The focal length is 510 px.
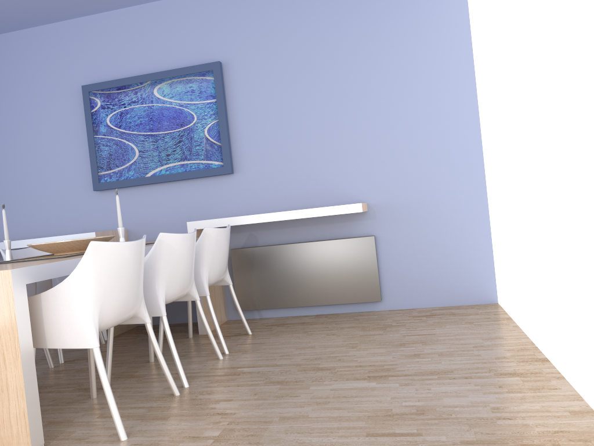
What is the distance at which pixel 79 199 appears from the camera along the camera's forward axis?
4510 millimetres

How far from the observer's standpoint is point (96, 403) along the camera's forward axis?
2508mm

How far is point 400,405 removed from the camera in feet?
6.83

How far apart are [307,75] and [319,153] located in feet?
2.02

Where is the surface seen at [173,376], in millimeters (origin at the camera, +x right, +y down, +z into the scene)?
(-678, 840, 2828)

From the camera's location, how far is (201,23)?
13.8 ft

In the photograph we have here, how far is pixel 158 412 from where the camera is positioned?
2295 millimetres

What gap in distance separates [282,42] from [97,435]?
10.2 ft

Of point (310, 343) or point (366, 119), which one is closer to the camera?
point (310, 343)

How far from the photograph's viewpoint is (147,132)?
4.27 meters

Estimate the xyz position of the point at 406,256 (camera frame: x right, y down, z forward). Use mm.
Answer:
(836, 255, 3931)

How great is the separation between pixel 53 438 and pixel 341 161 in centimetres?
270

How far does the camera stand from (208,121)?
415 centimetres

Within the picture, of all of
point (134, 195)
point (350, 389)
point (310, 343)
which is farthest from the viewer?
point (134, 195)

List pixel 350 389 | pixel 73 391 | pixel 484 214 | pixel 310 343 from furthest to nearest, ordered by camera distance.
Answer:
pixel 484 214 > pixel 310 343 > pixel 73 391 > pixel 350 389

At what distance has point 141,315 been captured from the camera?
2.46m

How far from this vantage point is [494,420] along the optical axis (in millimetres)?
1845

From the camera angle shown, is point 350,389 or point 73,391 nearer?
point 350,389

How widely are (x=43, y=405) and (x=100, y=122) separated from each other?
8.37 ft

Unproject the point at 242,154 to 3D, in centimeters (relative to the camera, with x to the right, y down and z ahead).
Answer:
(-44, -56, 418)

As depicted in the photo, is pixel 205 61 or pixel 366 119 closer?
pixel 366 119

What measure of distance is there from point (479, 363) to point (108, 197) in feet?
10.9

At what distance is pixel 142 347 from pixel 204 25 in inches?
101
